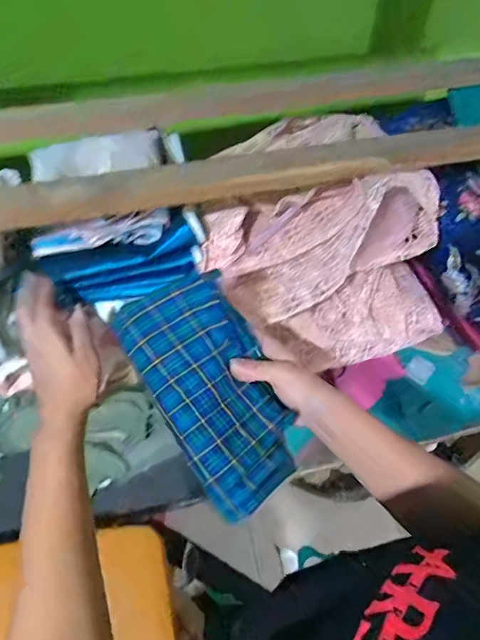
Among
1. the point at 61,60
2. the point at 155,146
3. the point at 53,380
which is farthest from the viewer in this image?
the point at 61,60

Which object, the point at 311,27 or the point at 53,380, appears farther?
the point at 311,27

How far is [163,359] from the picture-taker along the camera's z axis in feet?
1.226

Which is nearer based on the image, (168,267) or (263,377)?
(263,377)

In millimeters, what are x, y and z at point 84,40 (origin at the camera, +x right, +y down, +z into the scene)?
(-376, -674, 1123)

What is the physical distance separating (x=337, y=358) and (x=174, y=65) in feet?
3.182

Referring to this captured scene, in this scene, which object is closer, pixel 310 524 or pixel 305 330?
pixel 305 330

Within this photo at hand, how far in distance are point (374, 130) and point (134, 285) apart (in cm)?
40.6

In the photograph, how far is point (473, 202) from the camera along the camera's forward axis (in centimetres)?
58.6

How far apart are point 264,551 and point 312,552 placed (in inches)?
5.19

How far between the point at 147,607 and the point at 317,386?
395 millimetres

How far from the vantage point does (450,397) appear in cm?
86.0

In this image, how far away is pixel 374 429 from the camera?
1.361ft

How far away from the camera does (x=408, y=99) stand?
63.7 centimetres

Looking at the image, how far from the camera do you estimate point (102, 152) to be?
50.4 cm

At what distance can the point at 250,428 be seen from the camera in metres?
0.380

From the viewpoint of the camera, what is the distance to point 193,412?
36.8 cm

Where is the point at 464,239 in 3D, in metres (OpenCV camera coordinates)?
(0.279, -0.100, 0.576)

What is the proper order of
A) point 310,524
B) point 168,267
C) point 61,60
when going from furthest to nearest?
point 310,524 > point 61,60 > point 168,267

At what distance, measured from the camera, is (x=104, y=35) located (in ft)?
3.697

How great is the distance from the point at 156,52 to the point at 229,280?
2.957ft

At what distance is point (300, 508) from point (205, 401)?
105.8cm

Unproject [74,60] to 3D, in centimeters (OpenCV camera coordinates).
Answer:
(-40.6, -63.6, 113.8)
